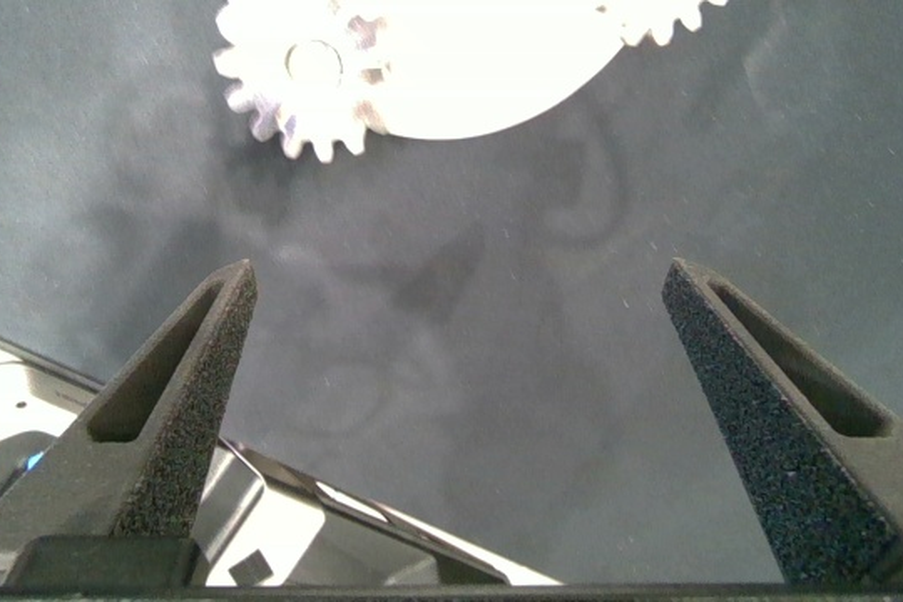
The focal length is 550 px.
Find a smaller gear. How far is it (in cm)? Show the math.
Position in the image: (305, 61)
Edges: (239, 81), (380, 81)
Size in pixels = 380 - 239 = 141 px
Physical size ≈ 4.4 cm
Depth = focal length × physical size / size in pixels = 550 × 4.4 / 141 = 17.2 cm
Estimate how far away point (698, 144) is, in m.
0.20
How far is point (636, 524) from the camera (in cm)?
35.2
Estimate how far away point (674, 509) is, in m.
0.34
